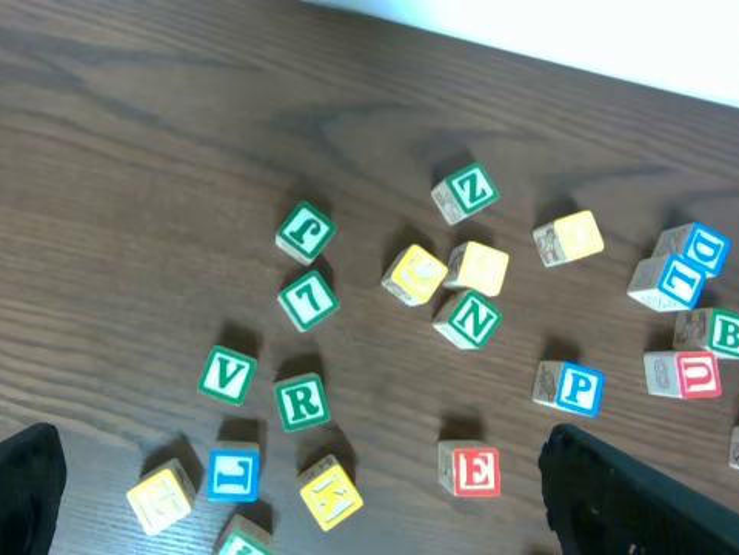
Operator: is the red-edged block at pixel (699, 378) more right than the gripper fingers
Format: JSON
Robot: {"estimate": true}
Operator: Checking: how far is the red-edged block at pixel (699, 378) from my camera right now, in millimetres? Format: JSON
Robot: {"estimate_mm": 341}
